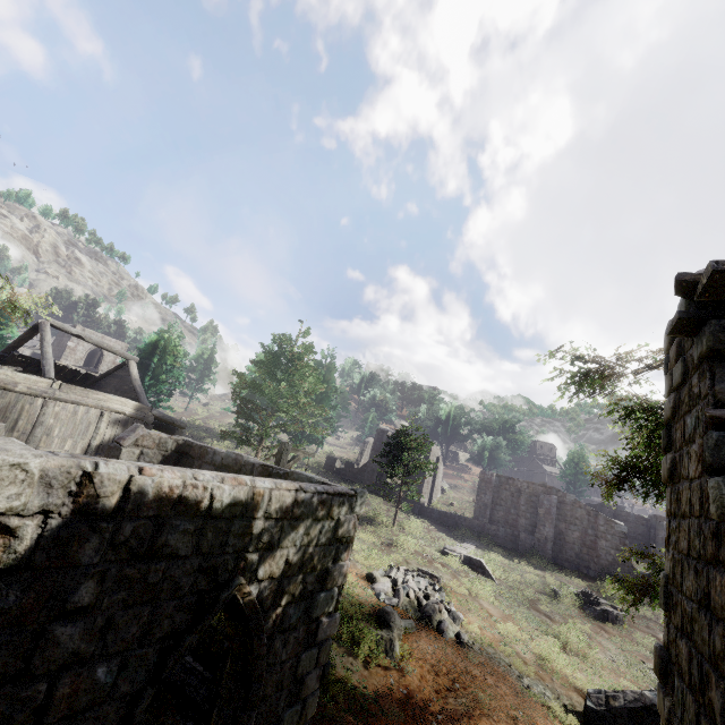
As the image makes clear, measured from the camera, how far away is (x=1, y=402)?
15.0m

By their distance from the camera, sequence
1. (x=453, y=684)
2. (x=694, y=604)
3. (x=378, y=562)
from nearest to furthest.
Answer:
(x=694, y=604), (x=453, y=684), (x=378, y=562)

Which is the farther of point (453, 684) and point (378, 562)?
point (378, 562)

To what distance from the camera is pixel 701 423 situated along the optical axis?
3.98m

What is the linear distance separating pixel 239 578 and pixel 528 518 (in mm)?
32186

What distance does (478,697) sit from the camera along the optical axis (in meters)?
9.98

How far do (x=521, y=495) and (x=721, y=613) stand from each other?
31.8 meters

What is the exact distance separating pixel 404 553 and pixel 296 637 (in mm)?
16335

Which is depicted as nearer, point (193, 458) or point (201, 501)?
point (201, 501)

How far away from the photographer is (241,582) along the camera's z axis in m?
4.62

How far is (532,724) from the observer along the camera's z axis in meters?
9.77

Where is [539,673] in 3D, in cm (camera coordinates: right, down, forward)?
(652, 1143, 1333)

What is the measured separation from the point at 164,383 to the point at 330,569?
97.3 feet

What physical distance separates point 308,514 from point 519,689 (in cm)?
1115

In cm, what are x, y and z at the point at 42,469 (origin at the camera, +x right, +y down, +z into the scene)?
(-253, 85, 287)

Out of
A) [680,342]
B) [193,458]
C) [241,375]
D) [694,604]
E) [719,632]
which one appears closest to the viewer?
[719,632]

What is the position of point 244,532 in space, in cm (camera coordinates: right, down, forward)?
(-153, 221, 470)

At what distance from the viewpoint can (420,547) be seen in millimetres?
22156

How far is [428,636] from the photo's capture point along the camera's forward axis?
12367 mm

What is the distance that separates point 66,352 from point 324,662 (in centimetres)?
4803

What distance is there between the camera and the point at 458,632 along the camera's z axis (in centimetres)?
1340

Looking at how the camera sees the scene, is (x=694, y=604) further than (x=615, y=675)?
No

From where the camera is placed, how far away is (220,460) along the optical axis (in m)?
9.05
